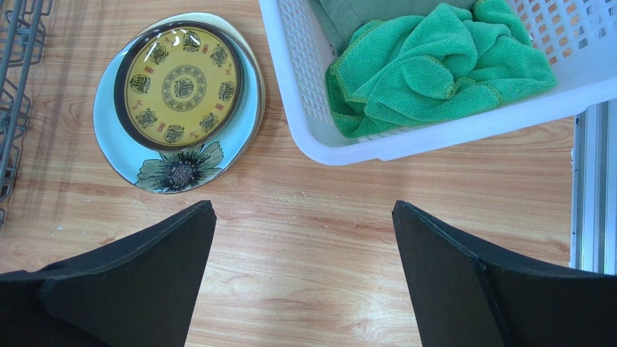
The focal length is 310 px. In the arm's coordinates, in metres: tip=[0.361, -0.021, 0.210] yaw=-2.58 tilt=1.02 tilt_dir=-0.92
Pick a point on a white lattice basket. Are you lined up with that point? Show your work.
White lattice basket: pixel (570, 25)
Where the gripper would land if it went straight down: (333, 210)
Error right in the picture ≈ 0.206 m
Error up in the picture ≈ 0.151 m
Picture right, in the arm's axes = (cos(yaw), sin(yaw)) = (cos(-2.58), sin(-2.58)) = (-0.846, -0.533)
Picture up, in the arm's axes = (-sin(yaw), cos(yaw)) = (0.533, -0.846)
Move = error right × picture right + error up × picture up = 0.206 × (-0.846, -0.533) + 0.151 × (0.533, -0.846) = (-0.094, -0.238) m
Target = tip + move = (0.361, -0.021) + (-0.094, -0.238) = (0.267, -0.259) m
Distance to move = √((-0.094)² + (-0.238)²) = 0.256 m
Lined up (within 0.02 m)? 0.256 ≥ 0.02, so no
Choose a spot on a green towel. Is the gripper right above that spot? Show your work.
Green towel: pixel (429, 69)
Where the gripper would land if it went straight down: (333, 210)
Error right in the picture ≈ 0.085 m
Error up in the picture ≈ 0.109 m
Picture right, in the arm's axes = (cos(yaw), sin(yaw)) = (cos(-2.58), sin(-2.58)) = (-0.846, -0.533)
Picture up, in the arm's axes = (-sin(yaw), cos(yaw)) = (0.533, -0.846)
Move = error right × picture right + error up × picture up = 0.085 × (-0.846, -0.533) + 0.109 × (0.533, -0.846) = (-0.014, -0.138) m
Target = tip + move = (0.361, -0.021) + (-0.014, -0.138) = (0.347, -0.159) m
Distance to move = √((-0.014)² + (-0.138)²) = 0.139 m
Lined up (within 0.02 m)? 0.139 ≥ 0.02, so no
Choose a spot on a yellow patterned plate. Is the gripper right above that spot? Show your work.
Yellow patterned plate: pixel (179, 80)
Where the gripper would land if it went straight down: (333, 210)
Error right in the picture ≈ -0.171 m
Error up in the picture ≈ 0.150 m
Picture right, in the arm's axes = (cos(yaw), sin(yaw)) = (cos(-2.58), sin(-2.58)) = (-0.846, -0.533)
Picture up, in the arm's axes = (-sin(yaw), cos(yaw)) = (0.533, -0.846)
Move = error right × picture right + error up × picture up = -0.171 × (-0.846, -0.533) + 0.150 × (0.533, -0.846) = (0.225, -0.036) m
Target = tip + move = (0.361, -0.021) + (0.225, -0.036) = (0.586, -0.057) m
Distance to move = √(0.225² + (-0.036)²) = 0.228 m
Lined up (within 0.02 m)? 0.228 ≥ 0.02, so no
